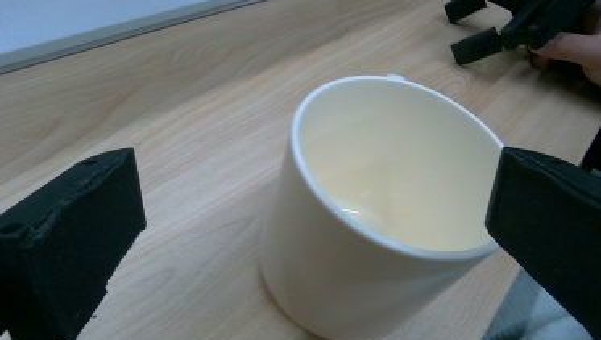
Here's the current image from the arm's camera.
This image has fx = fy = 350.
Query: Could you estimate how far the mug at 376,216 is from the camera? (in cm) Number only.
Result: 20.0
Query: Let me check the distance from point 384,74 to the mug at 376,216. (in cm) Number only.
Result: 16.7
Query: between point 231,36 and point 202,137 which is further from camera
Result: point 231,36
Query: What distance is point 292,331 from the camera at? (in cm) Number only.
Result: 16.2
Query: What distance separates point 26,163 from the camera? (in cm) Number only.
Result: 19.1
Query: Length of the straight line joining point 390,197 and point 571,248? (in cm) Number only.
Result: 12.3
